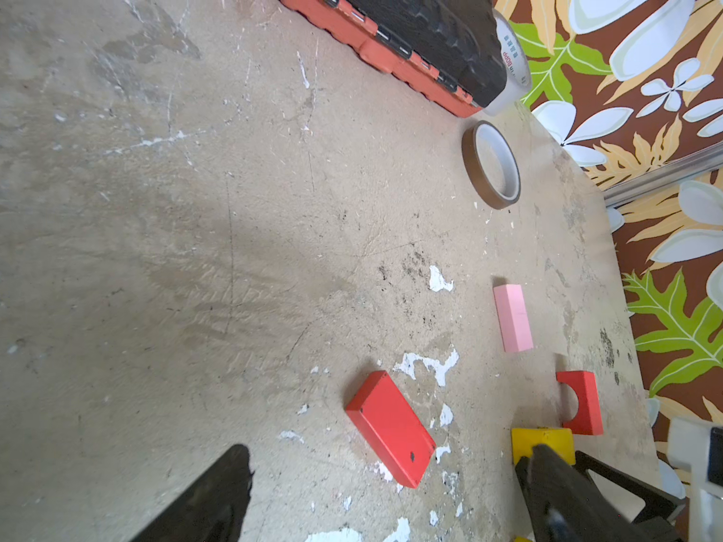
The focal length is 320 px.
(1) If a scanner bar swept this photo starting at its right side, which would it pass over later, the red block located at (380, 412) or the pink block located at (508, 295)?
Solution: the red block
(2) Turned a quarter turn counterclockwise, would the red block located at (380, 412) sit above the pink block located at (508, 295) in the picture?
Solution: no
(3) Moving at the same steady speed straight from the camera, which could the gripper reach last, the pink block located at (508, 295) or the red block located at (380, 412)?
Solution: the pink block
